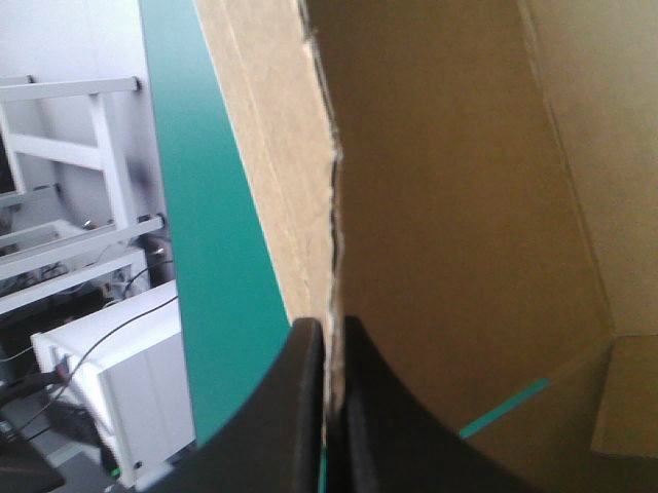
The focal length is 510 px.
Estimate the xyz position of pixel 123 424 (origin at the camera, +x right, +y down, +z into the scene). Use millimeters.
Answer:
(-579, 590, 1484)

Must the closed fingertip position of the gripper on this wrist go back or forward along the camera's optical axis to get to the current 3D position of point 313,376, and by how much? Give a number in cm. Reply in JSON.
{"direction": "back", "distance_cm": 3.1}

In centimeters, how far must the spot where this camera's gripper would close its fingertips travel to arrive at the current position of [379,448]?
5.3

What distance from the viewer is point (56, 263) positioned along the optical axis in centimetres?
198.4

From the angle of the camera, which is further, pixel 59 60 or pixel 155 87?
pixel 59 60

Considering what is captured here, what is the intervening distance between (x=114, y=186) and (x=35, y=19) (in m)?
0.838

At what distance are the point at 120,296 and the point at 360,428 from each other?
230.3cm

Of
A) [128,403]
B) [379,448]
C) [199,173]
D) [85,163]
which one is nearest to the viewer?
[379,448]

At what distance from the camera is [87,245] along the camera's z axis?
190.9 centimetres

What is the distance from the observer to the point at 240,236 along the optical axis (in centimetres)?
45.2

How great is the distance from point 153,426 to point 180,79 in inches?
55.01

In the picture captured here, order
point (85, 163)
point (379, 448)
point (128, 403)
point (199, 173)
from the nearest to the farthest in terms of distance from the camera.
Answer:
point (379, 448) < point (199, 173) < point (128, 403) < point (85, 163)

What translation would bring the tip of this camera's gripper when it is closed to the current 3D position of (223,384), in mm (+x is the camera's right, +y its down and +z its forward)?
(-105, 137, 406)

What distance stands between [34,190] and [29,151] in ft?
1.122

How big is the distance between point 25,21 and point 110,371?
5.340ft

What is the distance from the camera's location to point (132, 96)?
189.5cm

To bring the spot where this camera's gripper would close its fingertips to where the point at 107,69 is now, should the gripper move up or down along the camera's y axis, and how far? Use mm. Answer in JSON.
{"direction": "up", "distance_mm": 603}

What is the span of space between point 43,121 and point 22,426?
1494mm

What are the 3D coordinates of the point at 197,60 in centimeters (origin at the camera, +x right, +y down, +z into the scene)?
(-10.6, -13.5, 42.7)

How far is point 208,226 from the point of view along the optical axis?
478 mm

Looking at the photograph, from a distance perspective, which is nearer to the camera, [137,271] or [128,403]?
[128,403]

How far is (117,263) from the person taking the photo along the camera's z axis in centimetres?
206.6

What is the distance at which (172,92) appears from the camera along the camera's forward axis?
45.9cm

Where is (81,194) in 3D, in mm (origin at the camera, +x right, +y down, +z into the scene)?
(-1163, -127, 2456)

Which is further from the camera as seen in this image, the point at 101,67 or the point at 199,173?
the point at 101,67

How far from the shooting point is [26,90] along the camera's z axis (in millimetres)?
1588

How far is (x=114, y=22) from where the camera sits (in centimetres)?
181.9
